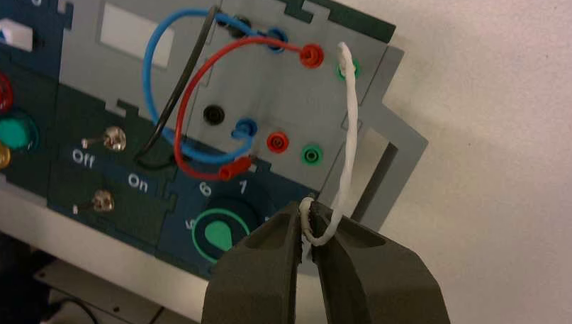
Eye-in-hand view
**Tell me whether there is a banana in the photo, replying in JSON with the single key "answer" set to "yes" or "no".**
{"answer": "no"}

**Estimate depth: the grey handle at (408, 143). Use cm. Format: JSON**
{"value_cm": 18.7}

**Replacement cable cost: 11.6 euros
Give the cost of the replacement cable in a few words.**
11.6 euros

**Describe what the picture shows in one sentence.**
A dark gripper holds a white cord over a grey and dark panel with coloured sockets, red, blue and black wires, toggle switches and a dial, on a pale surface.

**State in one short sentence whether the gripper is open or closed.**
The gripper is closed.

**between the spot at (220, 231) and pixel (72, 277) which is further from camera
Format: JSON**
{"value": "pixel (72, 277)"}

